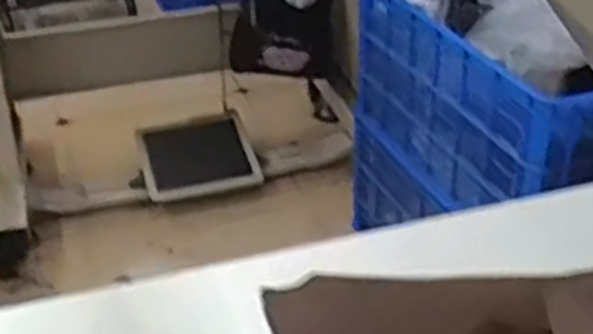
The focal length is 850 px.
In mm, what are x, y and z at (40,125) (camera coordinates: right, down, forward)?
(-642, -105, 2127)

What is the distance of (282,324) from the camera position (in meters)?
0.52

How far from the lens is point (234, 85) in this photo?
2.12 meters

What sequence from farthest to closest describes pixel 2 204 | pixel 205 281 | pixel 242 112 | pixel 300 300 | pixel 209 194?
pixel 242 112 > pixel 209 194 > pixel 2 204 > pixel 205 281 > pixel 300 300

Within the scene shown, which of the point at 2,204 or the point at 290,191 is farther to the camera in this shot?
the point at 290,191

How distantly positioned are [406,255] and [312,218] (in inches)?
45.54

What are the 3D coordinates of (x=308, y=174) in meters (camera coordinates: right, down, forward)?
(0.027, 0.015, 1.911)

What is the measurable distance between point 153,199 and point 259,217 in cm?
22.9

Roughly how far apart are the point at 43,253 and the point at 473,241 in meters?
1.27

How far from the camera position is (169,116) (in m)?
1.97

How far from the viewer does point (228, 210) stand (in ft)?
6.05

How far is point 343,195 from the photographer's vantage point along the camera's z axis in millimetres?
1814

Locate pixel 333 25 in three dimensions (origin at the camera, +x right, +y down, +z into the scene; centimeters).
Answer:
(8.4, -32.7, 194.0)

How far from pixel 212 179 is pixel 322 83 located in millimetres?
377

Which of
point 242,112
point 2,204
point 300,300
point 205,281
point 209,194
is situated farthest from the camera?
point 242,112

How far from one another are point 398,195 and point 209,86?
59.3 centimetres

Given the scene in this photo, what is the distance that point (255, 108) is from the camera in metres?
2.10

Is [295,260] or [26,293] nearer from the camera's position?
[295,260]

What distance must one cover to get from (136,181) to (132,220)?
0.10m

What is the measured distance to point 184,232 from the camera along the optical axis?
5.837 feet

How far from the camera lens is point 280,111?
210.3cm

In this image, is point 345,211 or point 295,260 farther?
point 345,211

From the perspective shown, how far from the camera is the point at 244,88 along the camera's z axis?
2111 millimetres
